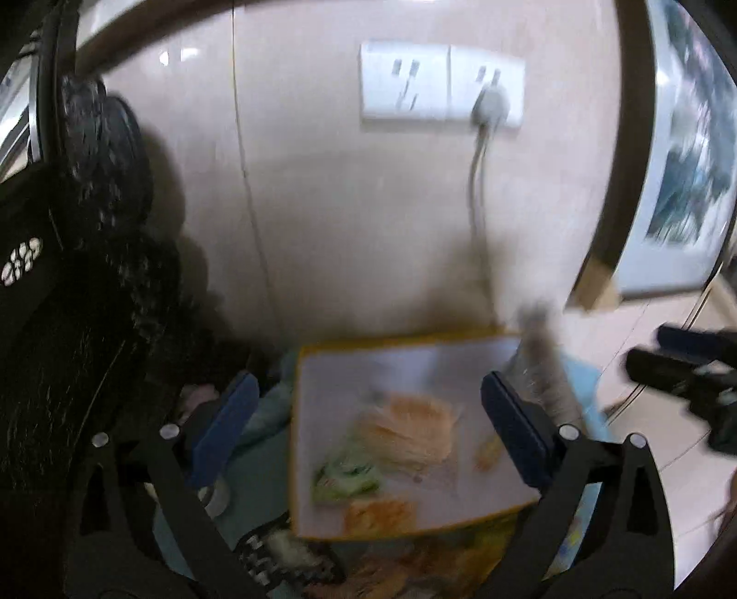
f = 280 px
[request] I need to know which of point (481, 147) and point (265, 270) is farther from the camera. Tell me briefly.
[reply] Looks like point (265, 270).
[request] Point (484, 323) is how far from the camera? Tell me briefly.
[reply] Approximately 40.5 cm.
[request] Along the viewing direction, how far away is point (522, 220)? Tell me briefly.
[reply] I'd say 29.6 cm.
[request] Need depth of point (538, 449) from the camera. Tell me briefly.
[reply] Around 6.5 cm.
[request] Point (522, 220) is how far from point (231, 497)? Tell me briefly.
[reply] Best guess: 52.2 cm.
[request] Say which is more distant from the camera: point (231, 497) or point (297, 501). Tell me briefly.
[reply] Point (231, 497) is further.
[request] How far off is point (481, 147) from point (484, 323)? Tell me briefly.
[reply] Close to 25.8 cm.
